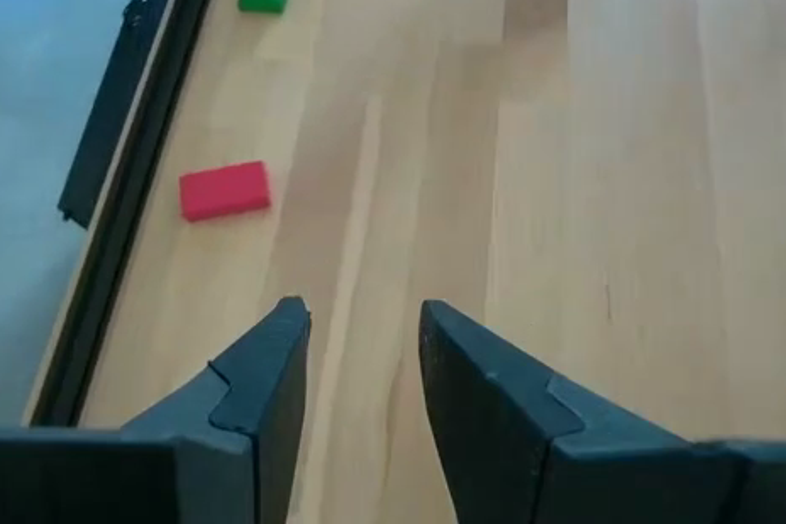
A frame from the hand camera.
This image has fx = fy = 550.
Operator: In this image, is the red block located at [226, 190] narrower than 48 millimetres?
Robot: yes
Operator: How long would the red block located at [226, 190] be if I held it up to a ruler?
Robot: 61 millimetres
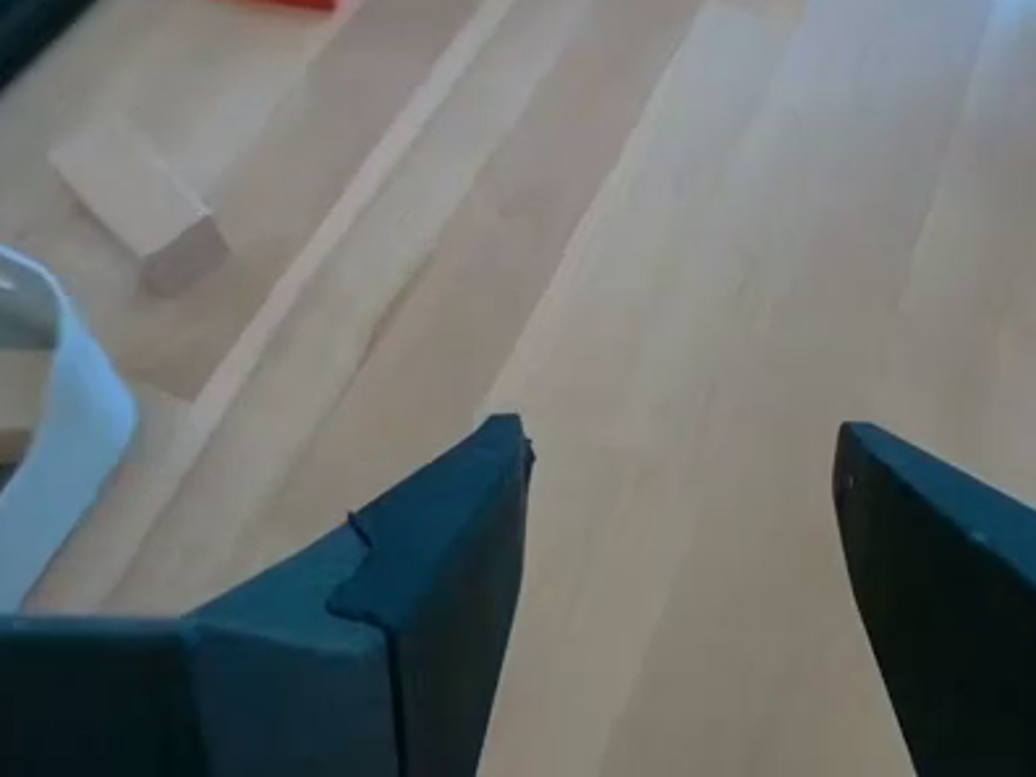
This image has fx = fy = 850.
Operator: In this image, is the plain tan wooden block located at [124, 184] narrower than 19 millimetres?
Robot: no
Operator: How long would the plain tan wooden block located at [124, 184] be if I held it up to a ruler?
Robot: 63 millimetres
